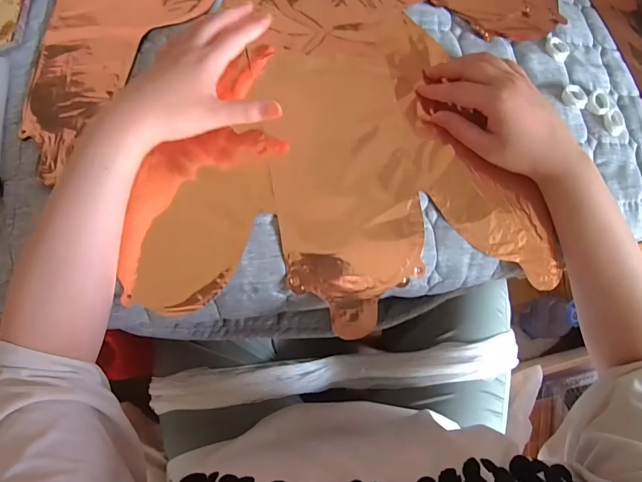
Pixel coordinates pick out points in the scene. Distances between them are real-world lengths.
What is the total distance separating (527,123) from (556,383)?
0.54 m

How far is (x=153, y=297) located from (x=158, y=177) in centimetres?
10.9

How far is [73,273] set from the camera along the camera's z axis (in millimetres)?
322

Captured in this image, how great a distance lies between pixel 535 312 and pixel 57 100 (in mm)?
1084

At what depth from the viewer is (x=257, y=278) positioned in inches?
15.00

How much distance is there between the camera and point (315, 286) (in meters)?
0.39

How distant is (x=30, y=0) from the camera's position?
1.361ft

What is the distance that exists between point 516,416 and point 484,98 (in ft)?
1.78

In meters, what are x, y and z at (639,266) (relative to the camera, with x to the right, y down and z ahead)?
(0.303, 0.025, 0.353)

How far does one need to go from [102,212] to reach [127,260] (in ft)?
0.25

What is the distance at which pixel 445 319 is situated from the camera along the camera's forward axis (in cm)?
57.6

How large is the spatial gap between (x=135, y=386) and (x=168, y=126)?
437mm

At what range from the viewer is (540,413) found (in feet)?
2.27

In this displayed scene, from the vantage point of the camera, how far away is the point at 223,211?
0.39 m

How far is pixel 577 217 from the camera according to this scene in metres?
0.36

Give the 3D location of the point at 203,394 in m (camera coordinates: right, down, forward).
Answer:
(-0.145, 0.196, 0.542)

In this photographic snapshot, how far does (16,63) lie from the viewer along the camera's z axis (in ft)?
1.31

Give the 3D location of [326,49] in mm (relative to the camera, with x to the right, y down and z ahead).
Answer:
(8, -185, 414)
